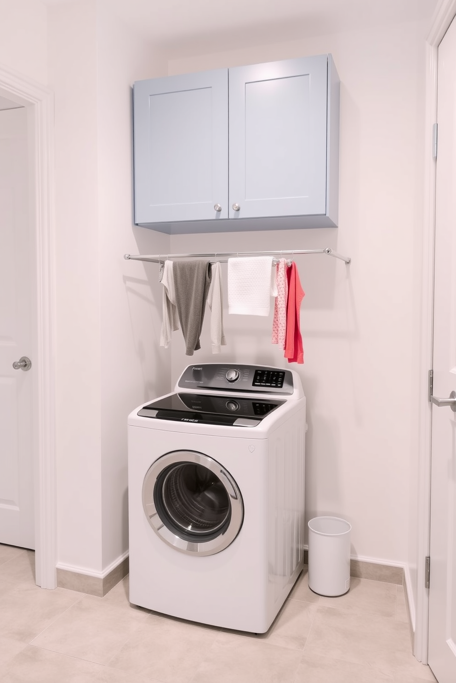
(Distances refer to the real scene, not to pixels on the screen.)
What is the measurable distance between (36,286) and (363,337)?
1497 millimetres

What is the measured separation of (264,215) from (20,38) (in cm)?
120

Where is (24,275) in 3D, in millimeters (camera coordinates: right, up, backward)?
(-1015, 331, -2684)

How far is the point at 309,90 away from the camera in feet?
7.25

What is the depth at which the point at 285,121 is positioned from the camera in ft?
7.35

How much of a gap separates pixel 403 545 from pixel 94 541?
1423mm

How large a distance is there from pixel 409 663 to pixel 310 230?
1843 millimetres

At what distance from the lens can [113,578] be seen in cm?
244

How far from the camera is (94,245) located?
7.46 ft

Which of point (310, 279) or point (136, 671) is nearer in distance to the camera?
point (136, 671)

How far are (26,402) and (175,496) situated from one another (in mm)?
989

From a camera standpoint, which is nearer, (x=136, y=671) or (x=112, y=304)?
(x=136, y=671)

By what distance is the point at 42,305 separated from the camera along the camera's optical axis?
233cm

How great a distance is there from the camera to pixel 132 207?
8.25 ft

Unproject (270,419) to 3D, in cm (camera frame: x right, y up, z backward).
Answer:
(16, -30, -205)

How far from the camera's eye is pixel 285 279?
7.19 feet

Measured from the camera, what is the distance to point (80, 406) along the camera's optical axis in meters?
2.35

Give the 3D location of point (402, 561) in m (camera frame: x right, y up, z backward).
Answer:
(0.82, -1.03, -2.53)

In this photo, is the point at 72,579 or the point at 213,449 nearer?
the point at 213,449

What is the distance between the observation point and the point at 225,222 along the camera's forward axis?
8.05ft

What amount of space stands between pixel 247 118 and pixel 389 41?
2.46ft
